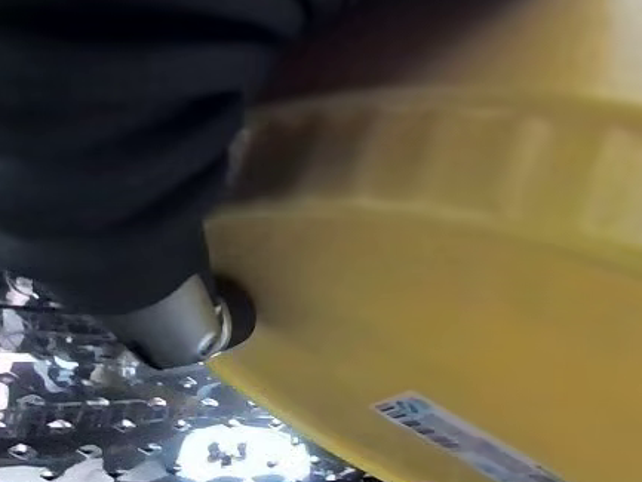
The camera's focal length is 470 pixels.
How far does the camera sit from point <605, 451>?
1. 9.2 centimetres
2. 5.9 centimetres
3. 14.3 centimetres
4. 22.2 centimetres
3
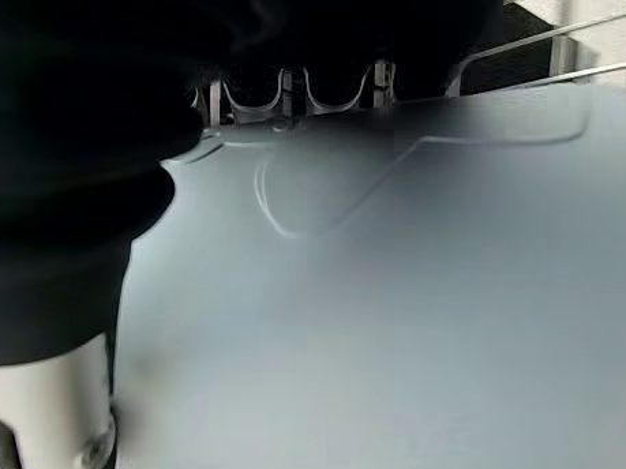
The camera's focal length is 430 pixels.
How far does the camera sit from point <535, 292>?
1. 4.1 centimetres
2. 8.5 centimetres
2
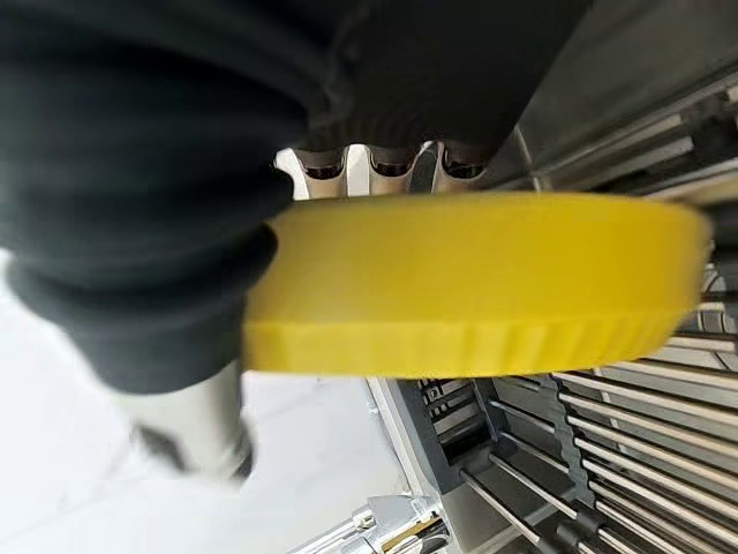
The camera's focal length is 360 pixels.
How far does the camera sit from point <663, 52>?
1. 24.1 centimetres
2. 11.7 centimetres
2
